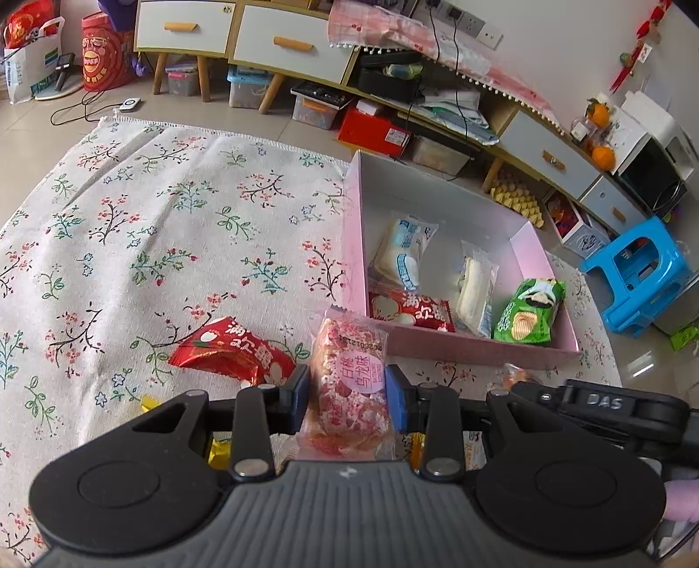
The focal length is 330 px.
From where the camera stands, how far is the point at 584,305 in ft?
1.34

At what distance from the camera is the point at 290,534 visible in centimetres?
4.2

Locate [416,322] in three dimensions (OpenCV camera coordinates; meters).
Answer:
(0.052, 0.019, 0.238)

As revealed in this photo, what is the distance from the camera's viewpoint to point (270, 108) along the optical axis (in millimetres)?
985

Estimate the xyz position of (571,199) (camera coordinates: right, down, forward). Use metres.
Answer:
(1.009, -0.438, 1.159)

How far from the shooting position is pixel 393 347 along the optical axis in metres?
0.23

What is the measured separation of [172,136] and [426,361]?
14.00 inches

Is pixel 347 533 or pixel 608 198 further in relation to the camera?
pixel 608 198

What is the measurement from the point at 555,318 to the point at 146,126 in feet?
1.73

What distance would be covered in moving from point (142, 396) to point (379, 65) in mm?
982

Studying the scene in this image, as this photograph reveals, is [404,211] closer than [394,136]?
Yes

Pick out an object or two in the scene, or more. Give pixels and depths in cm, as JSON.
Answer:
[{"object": "green crisp bag", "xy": [529, 312], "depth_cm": 27.0}, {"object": "pink snack pack", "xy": [353, 384], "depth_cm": 13.8}, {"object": "red packet", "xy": [411, 310], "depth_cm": 24.3}, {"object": "blue-and-white pack", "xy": [404, 258], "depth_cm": 26.0}, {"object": "pink box", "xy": [472, 347], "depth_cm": 23.7}, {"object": "floral cloth", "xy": [175, 227], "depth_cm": 23.9}]

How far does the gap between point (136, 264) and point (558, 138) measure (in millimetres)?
1225

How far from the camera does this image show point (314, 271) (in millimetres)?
264

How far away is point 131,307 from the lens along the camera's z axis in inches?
7.58

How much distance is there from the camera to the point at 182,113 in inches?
33.72

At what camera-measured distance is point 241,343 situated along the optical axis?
0.585 ft

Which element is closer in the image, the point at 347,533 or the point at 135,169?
the point at 347,533
